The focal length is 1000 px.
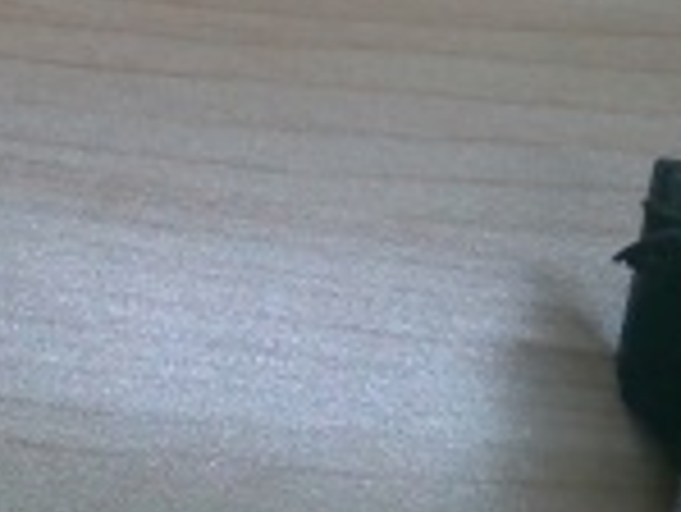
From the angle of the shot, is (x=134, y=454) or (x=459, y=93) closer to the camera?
(x=134, y=454)

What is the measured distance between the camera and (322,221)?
0.111 metres

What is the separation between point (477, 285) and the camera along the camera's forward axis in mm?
112

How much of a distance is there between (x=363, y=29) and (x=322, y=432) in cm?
4.9

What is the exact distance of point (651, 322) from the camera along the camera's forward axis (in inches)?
3.67

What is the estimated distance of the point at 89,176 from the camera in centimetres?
10.7

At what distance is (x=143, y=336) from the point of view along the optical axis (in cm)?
10.2

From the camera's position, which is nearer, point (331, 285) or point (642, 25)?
point (331, 285)

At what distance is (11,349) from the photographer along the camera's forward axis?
0.323ft

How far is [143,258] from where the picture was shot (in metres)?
0.105

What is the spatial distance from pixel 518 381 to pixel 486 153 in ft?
0.086

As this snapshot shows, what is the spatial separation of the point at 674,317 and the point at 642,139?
0.038m

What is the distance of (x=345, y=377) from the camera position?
0.105 metres

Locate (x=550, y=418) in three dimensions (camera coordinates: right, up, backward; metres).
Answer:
(0.020, -0.016, -0.108)

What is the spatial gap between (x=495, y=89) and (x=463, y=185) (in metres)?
0.014

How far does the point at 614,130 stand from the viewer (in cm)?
12.3

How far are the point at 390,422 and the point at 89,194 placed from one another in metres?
0.039

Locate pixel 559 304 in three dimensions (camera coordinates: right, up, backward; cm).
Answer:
(2.2, -0.5, -11.3)

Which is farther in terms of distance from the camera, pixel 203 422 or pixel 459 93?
pixel 459 93

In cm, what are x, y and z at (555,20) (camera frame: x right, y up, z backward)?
(2.5, 2.9, -12.7)
